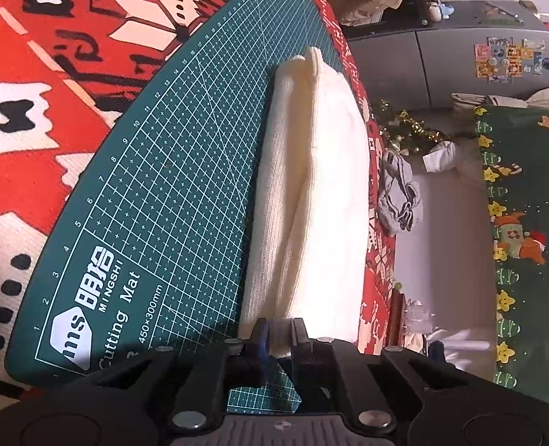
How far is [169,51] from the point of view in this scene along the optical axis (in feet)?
0.459

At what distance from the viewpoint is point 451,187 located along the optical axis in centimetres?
131.9

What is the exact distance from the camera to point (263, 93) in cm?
21.8

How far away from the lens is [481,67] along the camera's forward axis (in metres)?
1.236

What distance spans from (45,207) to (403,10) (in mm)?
1753

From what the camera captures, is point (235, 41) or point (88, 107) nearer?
point (88, 107)

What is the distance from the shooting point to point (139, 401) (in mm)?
61

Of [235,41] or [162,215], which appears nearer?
[162,215]

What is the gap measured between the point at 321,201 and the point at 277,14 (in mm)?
192

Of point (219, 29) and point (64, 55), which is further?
point (219, 29)

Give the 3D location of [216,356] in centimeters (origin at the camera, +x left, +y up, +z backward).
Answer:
(1.9, -4.1, -9.2)

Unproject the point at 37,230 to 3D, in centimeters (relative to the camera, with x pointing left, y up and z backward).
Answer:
(8.1, 0.0, -8.5)

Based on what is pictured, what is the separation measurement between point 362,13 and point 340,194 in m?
1.144

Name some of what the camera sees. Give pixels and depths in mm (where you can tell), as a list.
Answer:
- single green cutting mat [166,196]: 138 mm
- red patterned bench cover [13,98]

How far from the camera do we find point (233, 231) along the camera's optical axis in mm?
181

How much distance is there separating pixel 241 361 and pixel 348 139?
195 mm

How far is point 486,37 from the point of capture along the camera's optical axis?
3.574ft

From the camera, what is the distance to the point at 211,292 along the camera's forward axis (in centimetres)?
16.1
